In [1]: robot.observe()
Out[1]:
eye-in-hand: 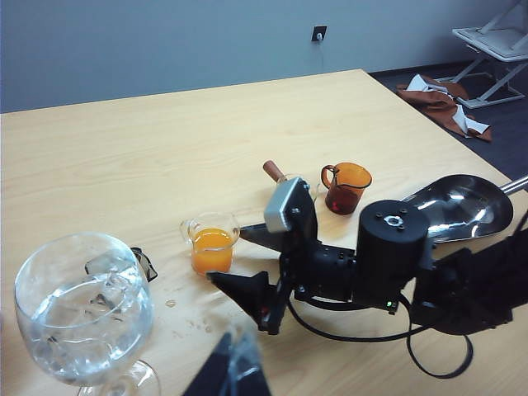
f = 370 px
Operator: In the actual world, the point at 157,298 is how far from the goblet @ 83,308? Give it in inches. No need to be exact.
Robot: 8 in.
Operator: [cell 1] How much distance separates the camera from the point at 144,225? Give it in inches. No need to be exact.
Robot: 20 in.
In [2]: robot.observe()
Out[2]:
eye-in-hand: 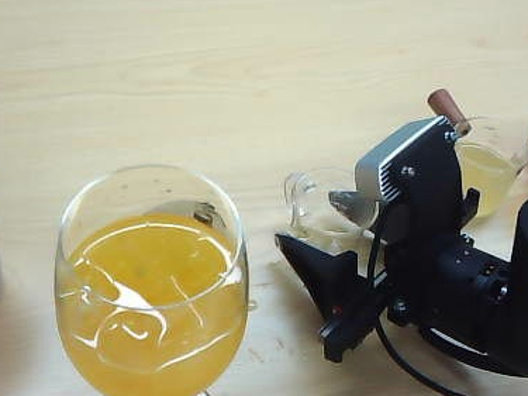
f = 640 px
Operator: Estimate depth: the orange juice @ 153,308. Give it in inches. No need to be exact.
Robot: 9 in.
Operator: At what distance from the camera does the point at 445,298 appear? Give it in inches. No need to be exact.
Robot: 15 in.
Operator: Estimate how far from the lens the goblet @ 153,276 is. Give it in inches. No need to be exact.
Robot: 10 in.
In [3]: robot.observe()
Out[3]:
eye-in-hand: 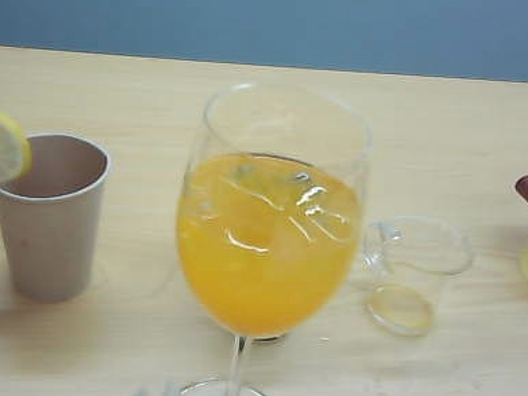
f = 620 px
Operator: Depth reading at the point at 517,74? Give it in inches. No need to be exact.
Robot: 85 in.
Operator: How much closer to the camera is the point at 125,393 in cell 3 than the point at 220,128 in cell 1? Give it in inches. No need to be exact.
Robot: 13 in.
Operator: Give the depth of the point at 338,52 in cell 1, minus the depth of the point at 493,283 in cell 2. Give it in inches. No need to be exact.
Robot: 83 in.
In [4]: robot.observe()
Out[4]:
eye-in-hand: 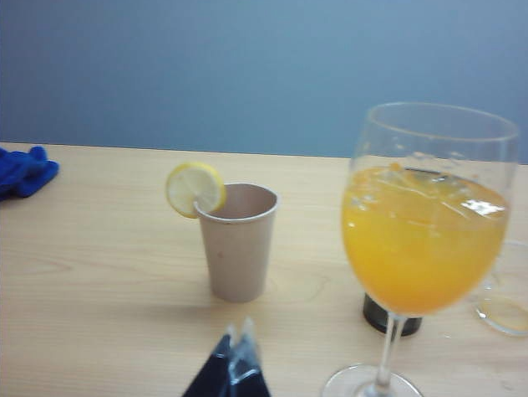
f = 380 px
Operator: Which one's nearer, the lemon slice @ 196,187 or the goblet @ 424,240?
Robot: The goblet.
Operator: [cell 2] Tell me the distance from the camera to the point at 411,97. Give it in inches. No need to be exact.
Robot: 24 in.
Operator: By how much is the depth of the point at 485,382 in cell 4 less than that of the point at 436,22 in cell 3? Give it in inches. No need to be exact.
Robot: 67 in.
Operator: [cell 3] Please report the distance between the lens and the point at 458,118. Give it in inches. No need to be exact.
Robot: 29 in.
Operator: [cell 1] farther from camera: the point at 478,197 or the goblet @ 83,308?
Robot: The point at 478,197.
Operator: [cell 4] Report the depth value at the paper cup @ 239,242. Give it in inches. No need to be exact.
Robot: 12 in.
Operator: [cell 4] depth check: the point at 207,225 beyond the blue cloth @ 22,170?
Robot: Nope.
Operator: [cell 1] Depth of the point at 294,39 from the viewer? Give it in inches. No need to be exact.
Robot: 86 in.
